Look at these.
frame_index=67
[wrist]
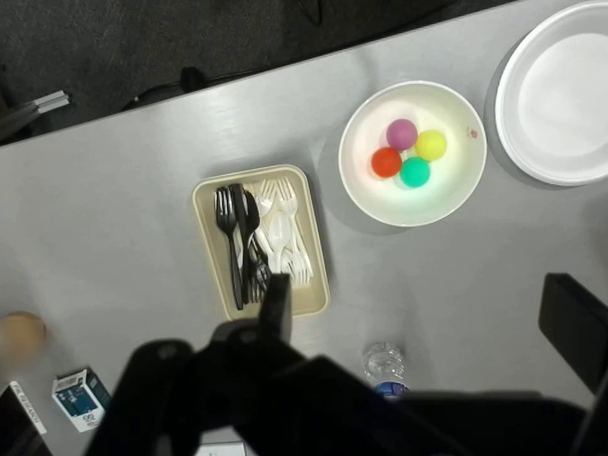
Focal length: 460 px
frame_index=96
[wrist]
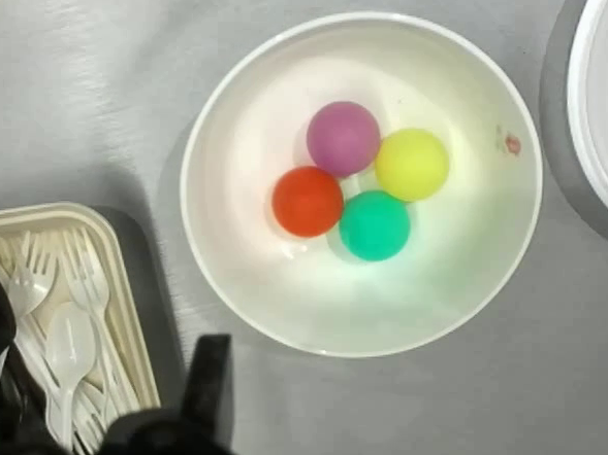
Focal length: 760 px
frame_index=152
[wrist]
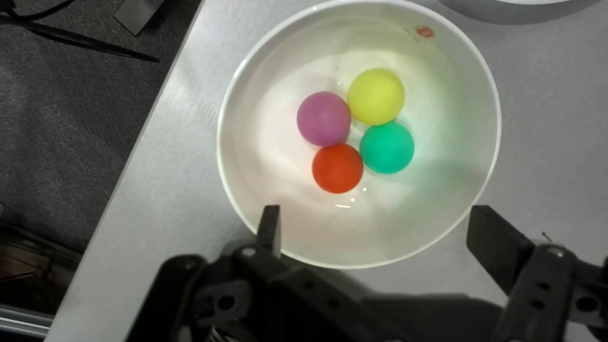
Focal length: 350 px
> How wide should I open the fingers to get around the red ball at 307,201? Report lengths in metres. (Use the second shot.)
Around 0.041 m across.
